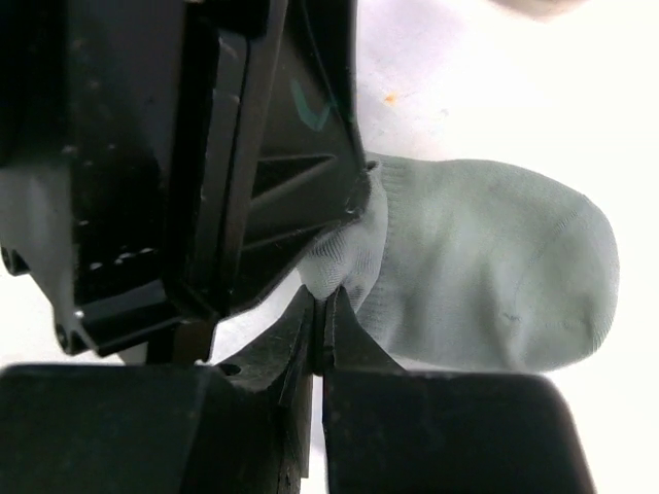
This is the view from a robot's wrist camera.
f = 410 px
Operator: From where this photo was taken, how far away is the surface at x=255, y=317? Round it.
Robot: 16 centimetres
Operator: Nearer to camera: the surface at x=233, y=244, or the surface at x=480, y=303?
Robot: the surface at x=233, y=244
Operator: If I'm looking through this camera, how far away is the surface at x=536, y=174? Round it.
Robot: 15 centimetres
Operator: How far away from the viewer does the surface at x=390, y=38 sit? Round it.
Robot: 15 centimetres
